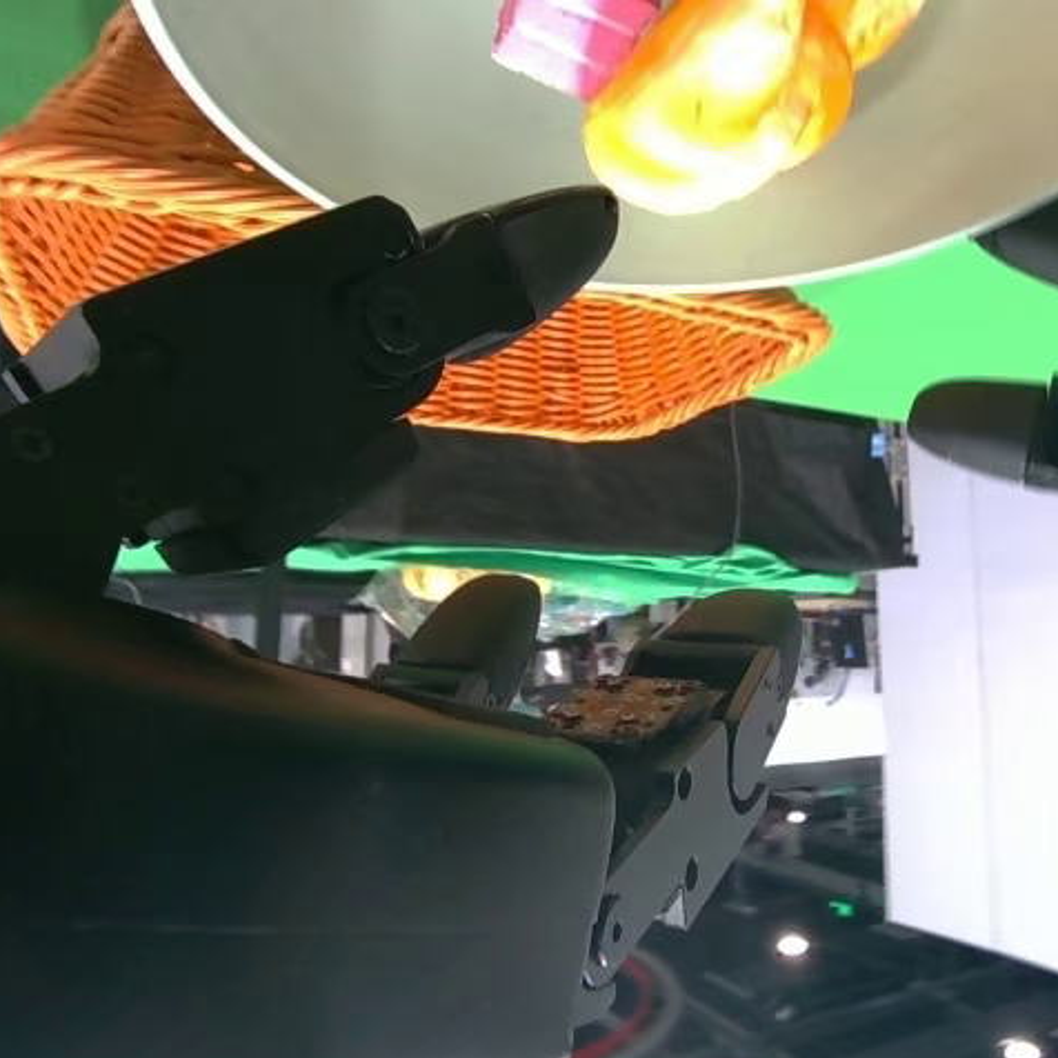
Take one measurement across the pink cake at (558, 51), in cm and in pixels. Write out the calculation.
Physical size ≈ 3.2 cm
Edge pixels: (492, 51), (632, 51)
Size in pixels = 632 - 492 = 140 px
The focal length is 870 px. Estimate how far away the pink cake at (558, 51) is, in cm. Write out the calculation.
Depth = focal length × physical size / size in pixels = 870 × 3.2 / 140 = 19.9 cm
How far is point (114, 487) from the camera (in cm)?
6.5
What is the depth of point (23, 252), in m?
0.265
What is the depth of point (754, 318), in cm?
32.5
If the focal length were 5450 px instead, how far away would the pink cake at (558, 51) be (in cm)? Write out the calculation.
Depth = focal length × physical size / size in pixels = 5450 × 3.2 / 140 = 124.6 cm
